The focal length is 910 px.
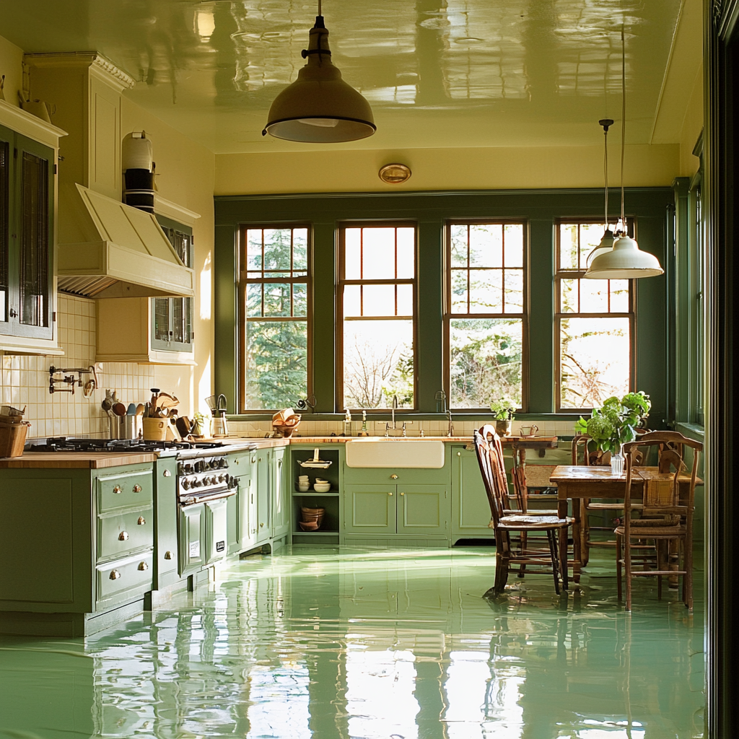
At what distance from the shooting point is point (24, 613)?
4.88 meters

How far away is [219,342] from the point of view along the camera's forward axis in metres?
8.67

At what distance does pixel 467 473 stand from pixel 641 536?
257 cm

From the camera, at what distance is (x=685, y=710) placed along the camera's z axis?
3604 mm

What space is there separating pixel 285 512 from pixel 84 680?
13.0ft

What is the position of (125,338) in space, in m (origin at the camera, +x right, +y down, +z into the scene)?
(-1.71, -0.22, 6.39)

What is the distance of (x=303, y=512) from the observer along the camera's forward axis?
812 centimetres

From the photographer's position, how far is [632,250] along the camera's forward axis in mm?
5574

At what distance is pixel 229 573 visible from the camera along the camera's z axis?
665 centimetres

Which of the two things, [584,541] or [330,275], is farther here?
[330,275]

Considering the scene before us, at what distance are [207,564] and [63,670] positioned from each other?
1.91m

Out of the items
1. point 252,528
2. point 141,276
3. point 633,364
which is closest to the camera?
point 141,276

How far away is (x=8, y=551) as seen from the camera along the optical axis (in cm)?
481

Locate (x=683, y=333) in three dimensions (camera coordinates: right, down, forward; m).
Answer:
(2.68, -0.31, 7.77)

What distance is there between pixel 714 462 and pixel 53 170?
4380mm

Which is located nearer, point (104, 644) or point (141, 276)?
point (104, 644)

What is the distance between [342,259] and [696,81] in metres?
3.49

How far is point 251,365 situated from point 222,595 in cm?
322

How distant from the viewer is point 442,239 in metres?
8.46

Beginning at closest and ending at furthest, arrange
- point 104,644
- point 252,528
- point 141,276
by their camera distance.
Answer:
1. point 104,644
2. point 141,276
3. point 252,528

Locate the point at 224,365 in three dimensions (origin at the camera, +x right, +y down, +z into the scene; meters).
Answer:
(-1.38, -0.04, 8.65)

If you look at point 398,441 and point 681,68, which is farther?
point 398,441

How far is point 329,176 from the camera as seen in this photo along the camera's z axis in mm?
8594
